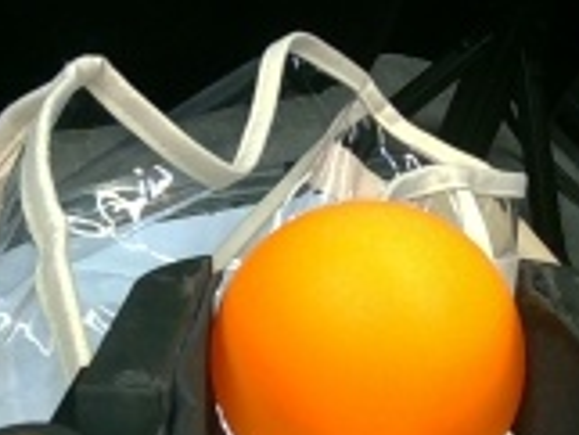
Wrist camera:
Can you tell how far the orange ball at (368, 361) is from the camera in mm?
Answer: 82 mm.
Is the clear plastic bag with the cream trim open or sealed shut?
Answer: It appears to be open.
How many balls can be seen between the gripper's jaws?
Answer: One ball
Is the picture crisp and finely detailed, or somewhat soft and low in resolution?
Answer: Somewhat soft and low-resolution
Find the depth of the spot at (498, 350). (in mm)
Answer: 87 mm.
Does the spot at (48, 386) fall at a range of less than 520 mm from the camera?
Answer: Yes.
